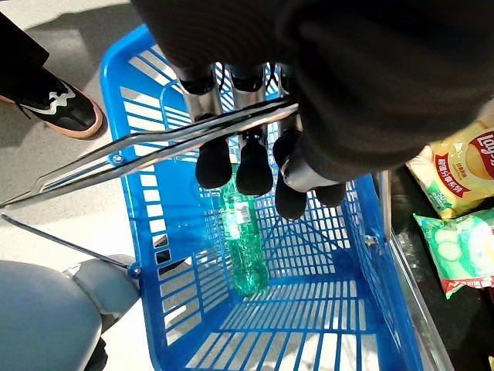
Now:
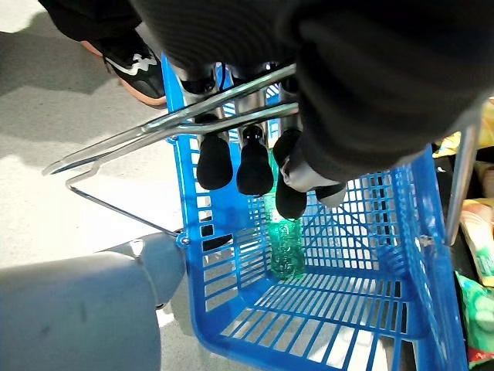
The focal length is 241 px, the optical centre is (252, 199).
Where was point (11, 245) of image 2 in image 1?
out of view
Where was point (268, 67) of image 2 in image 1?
on the gripper
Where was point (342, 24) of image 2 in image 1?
on the gripper
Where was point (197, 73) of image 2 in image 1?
on the gripper
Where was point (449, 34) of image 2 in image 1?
on the gripper
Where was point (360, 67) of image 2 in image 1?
on the gripper
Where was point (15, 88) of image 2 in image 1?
out of view
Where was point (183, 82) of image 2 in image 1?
on the gripper
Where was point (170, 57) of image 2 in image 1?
on the gripper
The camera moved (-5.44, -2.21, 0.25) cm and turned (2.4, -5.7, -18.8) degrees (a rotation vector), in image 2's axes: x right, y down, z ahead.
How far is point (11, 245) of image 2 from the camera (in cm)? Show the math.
Same point in image 1: out of view, so can't triangulate
Depth by eye ≈ 58.9 cm
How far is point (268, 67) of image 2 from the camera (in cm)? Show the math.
Same point in image 1: it moves with the camera, so can't triangulate
Depth by eye ≈ 9.2 cm
